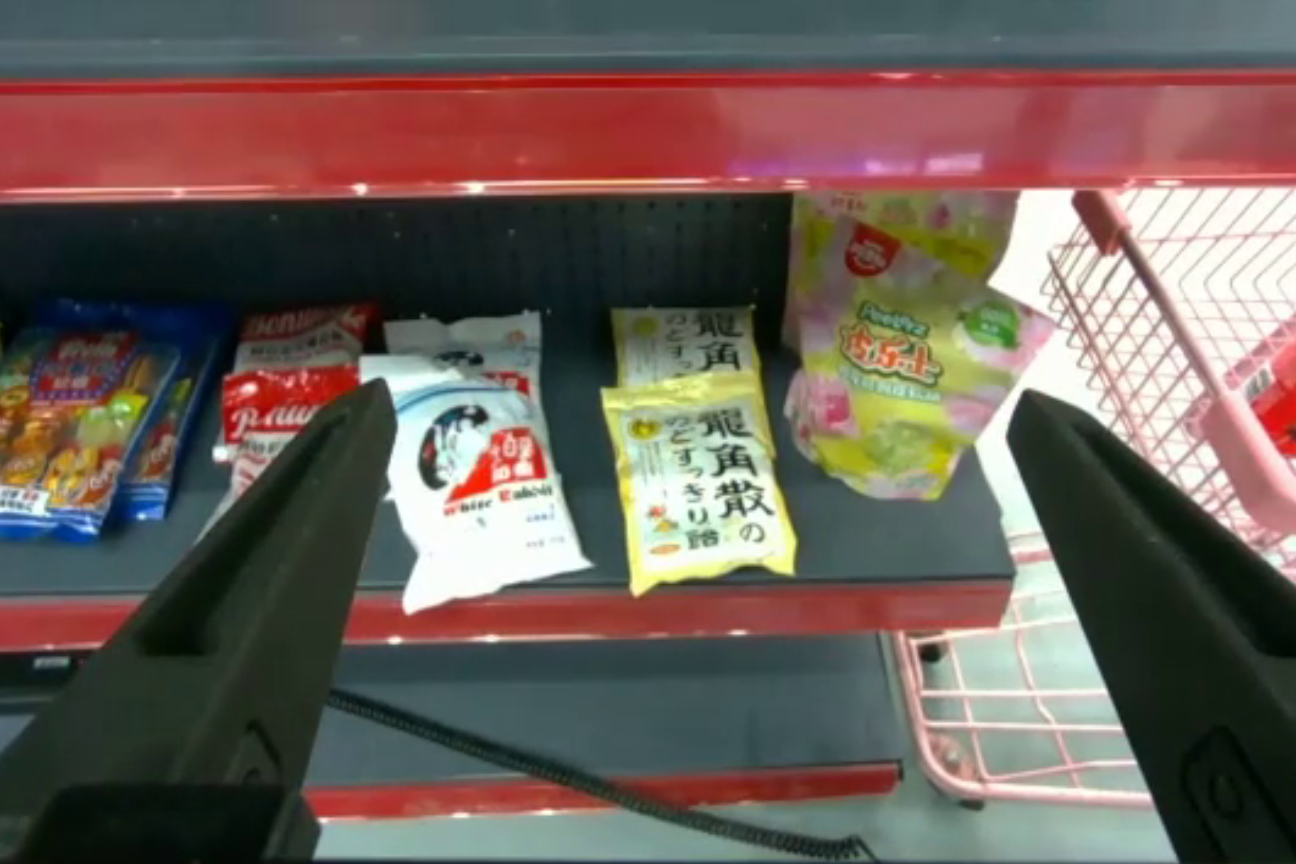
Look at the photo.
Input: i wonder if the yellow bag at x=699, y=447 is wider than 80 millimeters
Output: Yep
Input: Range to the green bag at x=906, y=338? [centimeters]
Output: 55.1 centimeters or so.
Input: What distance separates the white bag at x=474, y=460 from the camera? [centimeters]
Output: Looks like 59.5 centimeters.
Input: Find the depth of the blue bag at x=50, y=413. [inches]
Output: 25.3 inches, roughly.
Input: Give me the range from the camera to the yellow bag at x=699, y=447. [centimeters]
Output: That's 64.0 centimeters.
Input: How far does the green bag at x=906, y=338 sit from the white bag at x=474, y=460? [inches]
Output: 12.7 inches
